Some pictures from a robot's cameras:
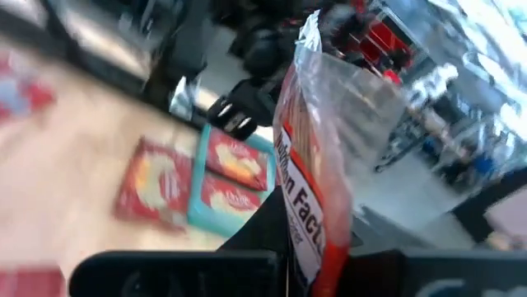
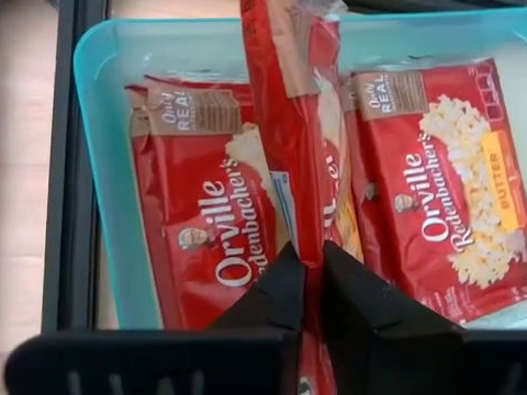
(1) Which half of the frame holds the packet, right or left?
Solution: right
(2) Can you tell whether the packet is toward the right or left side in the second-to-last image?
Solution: left
